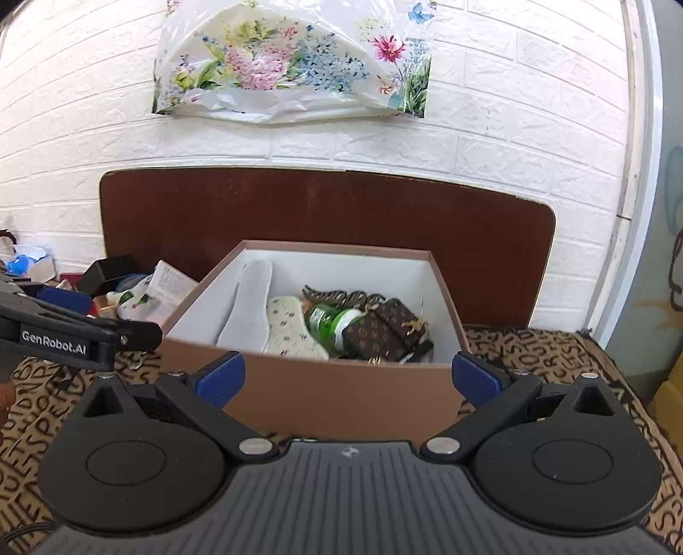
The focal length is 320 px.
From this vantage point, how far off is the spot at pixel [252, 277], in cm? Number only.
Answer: 47.5
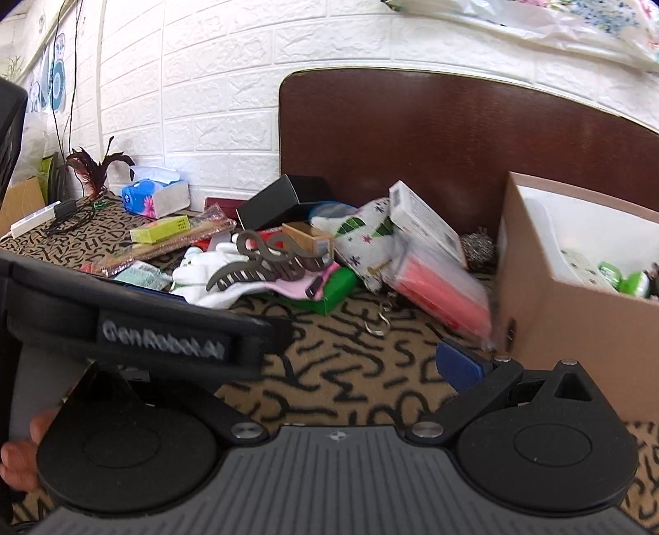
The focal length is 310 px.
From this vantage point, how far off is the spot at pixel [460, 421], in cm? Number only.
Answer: 6.0
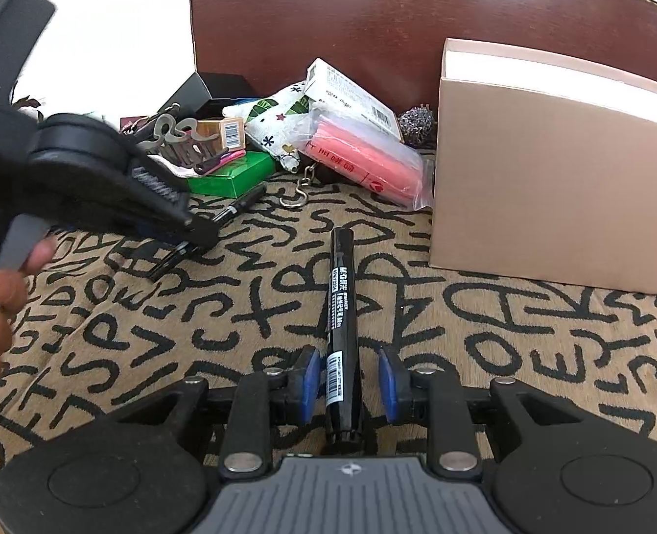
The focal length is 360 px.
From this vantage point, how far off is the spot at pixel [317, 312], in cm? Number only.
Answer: 19.4
